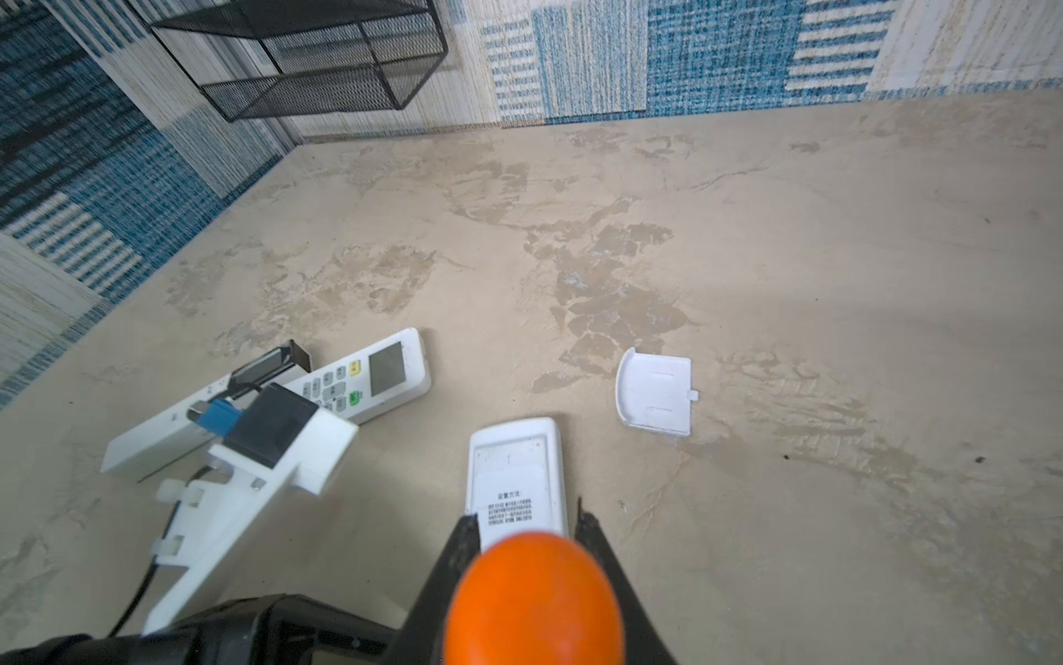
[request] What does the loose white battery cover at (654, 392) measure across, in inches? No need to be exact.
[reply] Close to 2 in.
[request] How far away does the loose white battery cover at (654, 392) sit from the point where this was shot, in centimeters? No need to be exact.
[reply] Roughly 23 cm.
